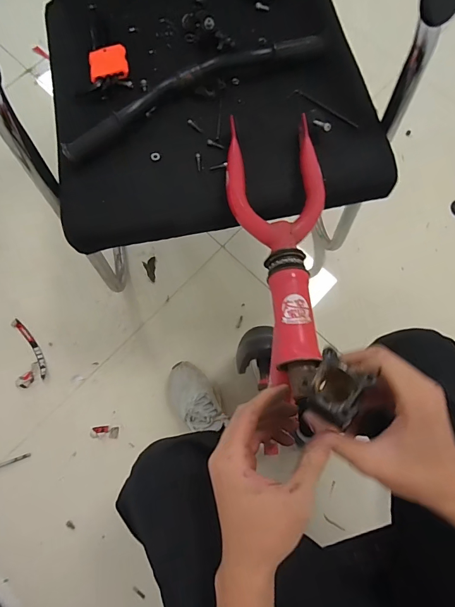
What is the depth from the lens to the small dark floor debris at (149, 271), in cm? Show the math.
Edge pixels: (153, 256), (152, 283)
Actual span across the line of sight ≈ 7.0 cm
Span in the image = √((153 - 152)² + (283 - 256)²) = 27 px
Focal length ≈ 370 px
Distance from the camera = focal length · actual span / span in the image = 370 · 7.0 / 27 = 95.9 cm
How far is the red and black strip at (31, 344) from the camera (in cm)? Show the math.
Edge pixels: (16, 318), (47, 374)
Actual span across the line of sight ≈ 15.8 cm
Span in the image = √((47 - 16)² + (374 - 318)²) = 64 px
Distance from the camera = focal length · actual span / span in the image = 370 · 15.8 / 64 = 91.3 cm
